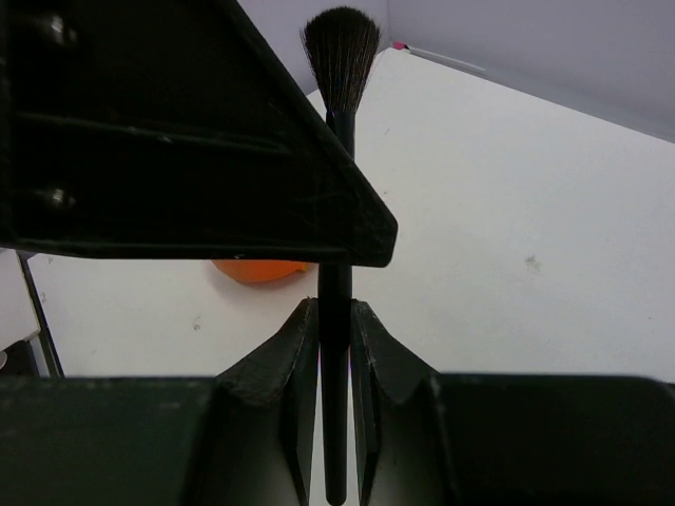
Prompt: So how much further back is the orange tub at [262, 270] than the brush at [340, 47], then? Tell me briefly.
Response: 30.1 cm.

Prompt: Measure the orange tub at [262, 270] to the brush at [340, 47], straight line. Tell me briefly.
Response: Close to 32.0 cm.

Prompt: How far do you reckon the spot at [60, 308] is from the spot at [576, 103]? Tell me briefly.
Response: roughly 74.6 cm

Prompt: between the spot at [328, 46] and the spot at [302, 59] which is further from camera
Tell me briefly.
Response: Probably the spot at [302, 59].

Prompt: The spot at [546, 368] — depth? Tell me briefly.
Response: Roughly 34.7 cm.

